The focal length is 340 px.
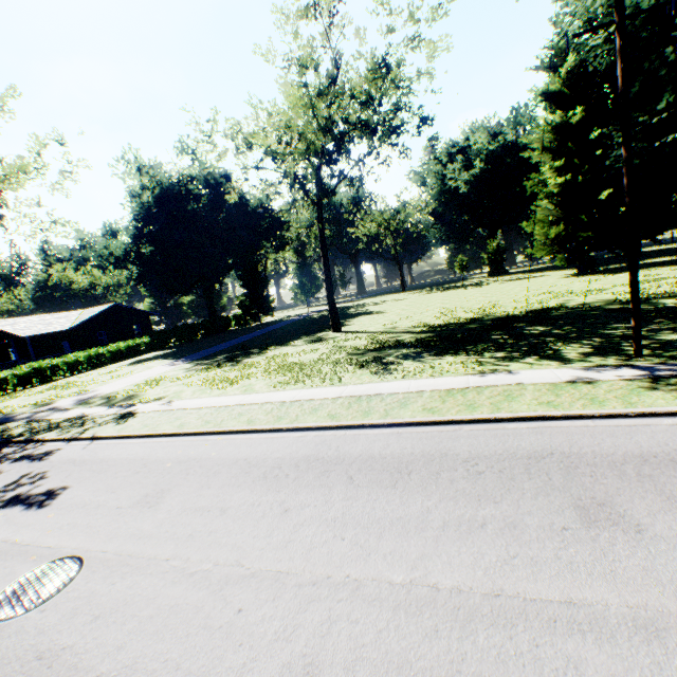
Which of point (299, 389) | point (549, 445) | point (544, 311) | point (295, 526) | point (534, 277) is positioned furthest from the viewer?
point (534, 277)

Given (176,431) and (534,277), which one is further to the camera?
(534,277)

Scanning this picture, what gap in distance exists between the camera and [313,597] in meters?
4.11

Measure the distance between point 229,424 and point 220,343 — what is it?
27.5 metres

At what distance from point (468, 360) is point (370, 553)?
9602mm

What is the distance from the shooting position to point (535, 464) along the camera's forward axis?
19.2 feet

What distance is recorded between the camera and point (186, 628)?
4008 millimetres

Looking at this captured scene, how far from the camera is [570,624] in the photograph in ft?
10.8

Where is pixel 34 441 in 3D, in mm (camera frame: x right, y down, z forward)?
(-11504, 3901, 12805)

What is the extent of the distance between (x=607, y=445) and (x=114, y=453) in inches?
483

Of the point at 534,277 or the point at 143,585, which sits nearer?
the point at 143,585

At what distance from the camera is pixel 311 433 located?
29.3 ft

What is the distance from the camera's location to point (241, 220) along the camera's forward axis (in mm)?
47719

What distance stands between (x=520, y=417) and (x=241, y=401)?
9251 millimetres

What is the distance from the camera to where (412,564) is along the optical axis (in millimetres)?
4312

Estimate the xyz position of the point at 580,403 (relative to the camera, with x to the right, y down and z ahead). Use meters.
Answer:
(5.38, 1.45, 7.53)

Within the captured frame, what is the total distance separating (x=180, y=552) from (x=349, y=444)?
152 inches

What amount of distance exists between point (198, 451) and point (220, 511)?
3.34 meters

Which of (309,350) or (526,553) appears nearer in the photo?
(526,553)

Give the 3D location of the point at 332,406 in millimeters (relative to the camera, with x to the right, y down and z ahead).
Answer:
(-176, 2068, 10258)

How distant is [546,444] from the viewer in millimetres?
6398

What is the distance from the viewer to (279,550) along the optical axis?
4.97 meters

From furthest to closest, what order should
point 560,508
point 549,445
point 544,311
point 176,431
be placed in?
point 544,311 → point 176,431 → point 549,445 → point 560,508
